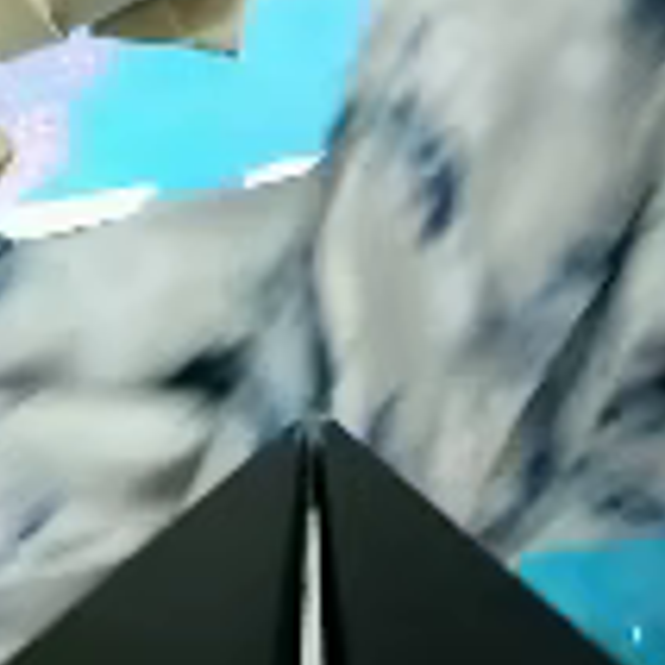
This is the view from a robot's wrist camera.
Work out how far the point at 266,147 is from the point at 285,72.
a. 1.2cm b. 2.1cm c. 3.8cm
c.
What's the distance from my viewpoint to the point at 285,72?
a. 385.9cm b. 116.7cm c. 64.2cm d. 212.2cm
c.
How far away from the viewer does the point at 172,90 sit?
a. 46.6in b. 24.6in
b.
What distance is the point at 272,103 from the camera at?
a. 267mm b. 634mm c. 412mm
b.
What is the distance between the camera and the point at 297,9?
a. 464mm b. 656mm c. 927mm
b.
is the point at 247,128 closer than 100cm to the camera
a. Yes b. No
a.
